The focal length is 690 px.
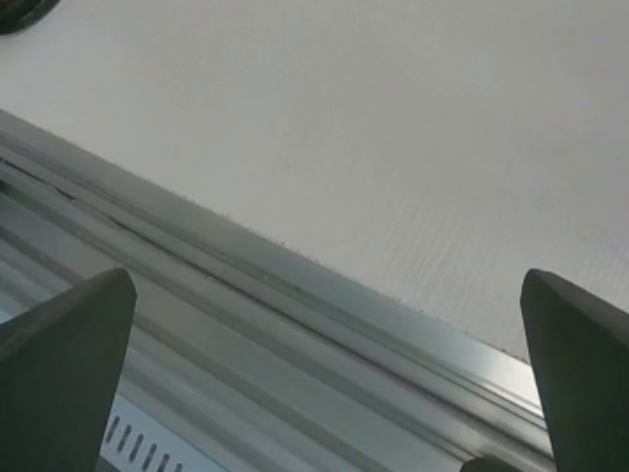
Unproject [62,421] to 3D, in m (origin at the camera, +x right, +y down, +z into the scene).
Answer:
(-0.040, 0.029, 0.111)

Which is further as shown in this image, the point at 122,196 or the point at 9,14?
the point at 9,14

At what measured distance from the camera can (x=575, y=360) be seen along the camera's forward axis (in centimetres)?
11.3

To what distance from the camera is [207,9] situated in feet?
1.573

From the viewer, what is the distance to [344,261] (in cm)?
39.7

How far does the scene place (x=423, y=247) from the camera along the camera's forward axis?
1.237 feet

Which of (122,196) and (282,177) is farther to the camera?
(122,196)

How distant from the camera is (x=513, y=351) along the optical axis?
34.5 cm

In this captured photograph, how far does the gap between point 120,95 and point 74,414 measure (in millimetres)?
418

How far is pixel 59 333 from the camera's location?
0.109 metres

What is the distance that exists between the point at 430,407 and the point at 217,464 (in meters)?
0.132

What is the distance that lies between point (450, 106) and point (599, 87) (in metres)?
0.080

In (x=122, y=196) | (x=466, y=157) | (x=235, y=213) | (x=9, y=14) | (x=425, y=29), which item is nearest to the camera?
(x=466, y=157)

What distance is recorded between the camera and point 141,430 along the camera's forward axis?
1.422 feet

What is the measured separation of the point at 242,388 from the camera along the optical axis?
410mm

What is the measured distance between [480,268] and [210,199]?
0.595 ft

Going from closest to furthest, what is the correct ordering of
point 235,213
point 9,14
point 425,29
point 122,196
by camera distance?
1. point 425,29
2. point 235,213
3. point 122,196
4. point 9,14

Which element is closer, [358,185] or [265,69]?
[358,185]

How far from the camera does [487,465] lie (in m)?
0.331

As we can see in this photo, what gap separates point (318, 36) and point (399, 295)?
17.6 cm

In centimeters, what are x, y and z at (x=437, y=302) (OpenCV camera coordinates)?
(6.7, 3.4, 36.8)

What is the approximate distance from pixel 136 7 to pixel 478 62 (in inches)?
10.64

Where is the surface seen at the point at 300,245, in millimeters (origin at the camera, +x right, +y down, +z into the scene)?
(-7, 4, 412)
